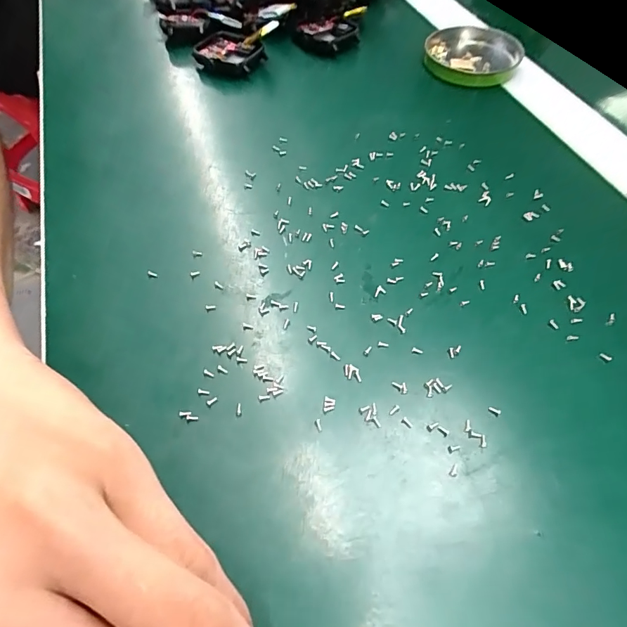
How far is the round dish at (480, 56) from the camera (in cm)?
30.6
